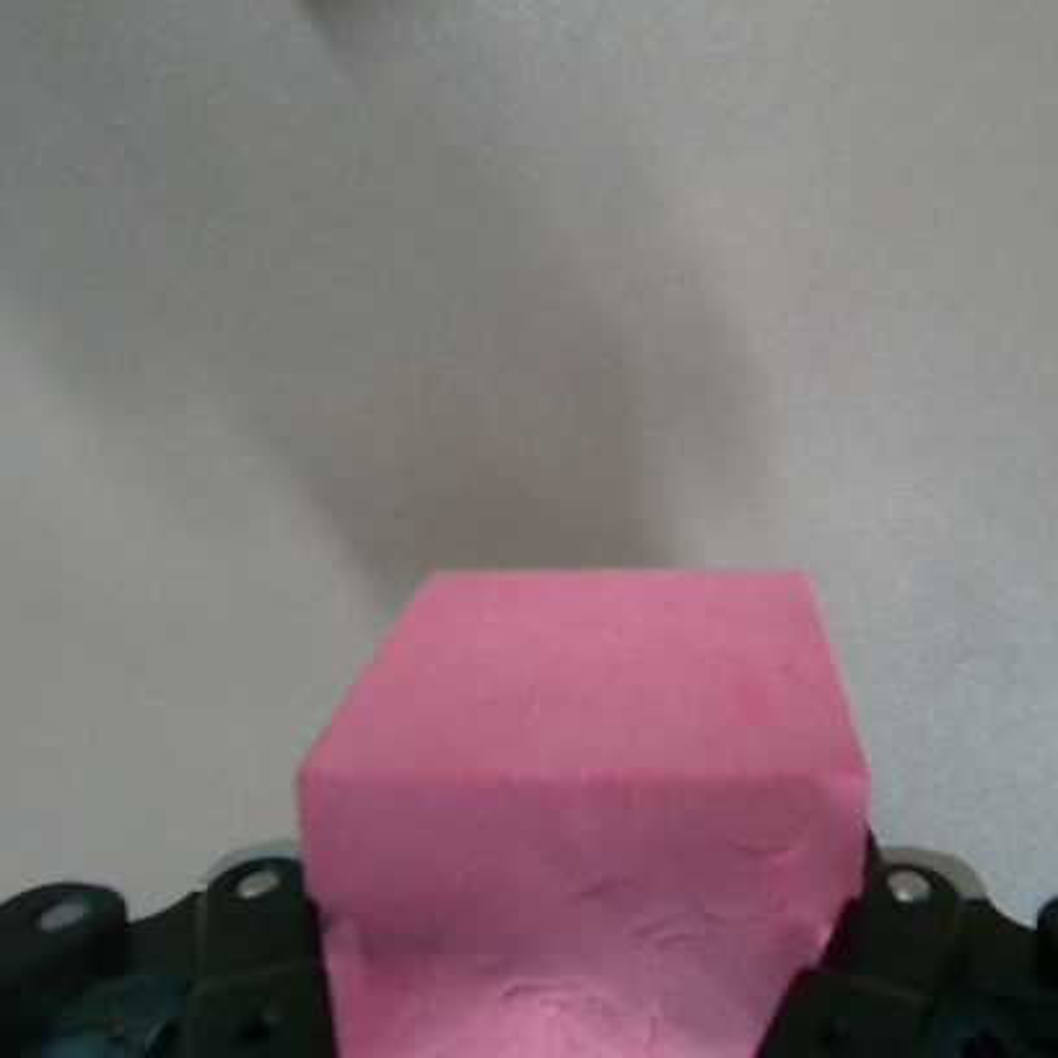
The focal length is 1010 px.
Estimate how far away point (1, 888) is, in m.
0.240
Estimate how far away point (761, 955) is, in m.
0.108
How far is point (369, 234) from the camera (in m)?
0.217
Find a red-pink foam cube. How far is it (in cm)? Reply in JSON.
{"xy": [579, 797], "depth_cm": 10.3}
